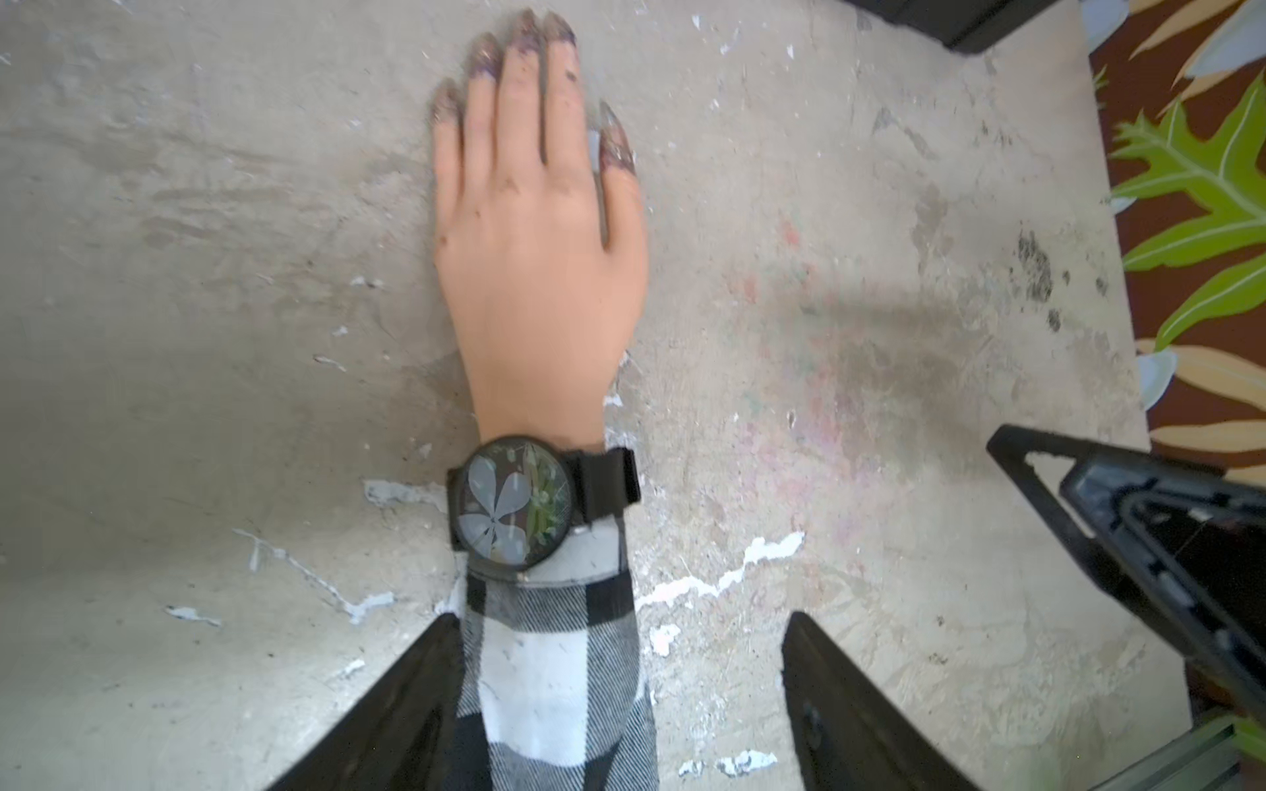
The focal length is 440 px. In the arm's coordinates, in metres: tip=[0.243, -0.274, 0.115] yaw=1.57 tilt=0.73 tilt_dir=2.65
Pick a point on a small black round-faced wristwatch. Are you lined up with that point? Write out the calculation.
Small black round-faced wristwatch: pixel (513, 509)
Spot straight below the gripper: (561, 579)
Gap right in the image ≈ -0.017 m
Gap up in the image ≈ 0.021 m
Image right, in the arm's axes = (cos(yaw), sin(yaw)) = (cos(1.57), sin(1.57)) = (0.001, 1.000)
Image up, in the arm's axes = (-sin(yaw), cos(yaw)) = (-1.000, 0.001)
Move = gap right * image right + gap up * image up = -0.017 * (0.001, 1.000) + 0.021 * (-1.000, 0.001) = (-0.021, -0.017) m
Target = tip + move = (0.243, -0.274) + (-0.021, -0.017) = (0.222, -0.291) m
Length of the move = sqrt((-0.021)^2 + (-0.017)^2) = 0.027 m
Lined up (within 0.02 m)? 0.027 >= 0.02, so no
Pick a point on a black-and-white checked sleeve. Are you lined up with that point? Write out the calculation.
Black-and-white checked sleeve: pixel (555, 656)
Spot straight below the gripper: (561, 579)
Gap right in the image ≈ -0.001 m
Gap up in the image ≈ -0.024 m
Image right, in the arm's axes = (cos(yaw), sin(yaw)) = (cos(1.57), sin(1.57)) = (0.001, 1.000)
Image up, in the arm's axes = (-sin(yaw), cos(yaw)) = (-1.000, 0.001)
Move = gap right * image right + gap up * image up = -0.001 * (0.001, 1.000) + (-0.024) * (-1.000, 0.001) = (0.024, -0.001) m
Target = tip + move = (0.243, -0.274) + (0.024, -0.001) = (0.267, -0.275) m
Length of the move = sqrt(0.024^2 + (-0.001)^2) = 0.024 m
Lined up (within 0.02 m)? 0.024 >= 0.02, so no
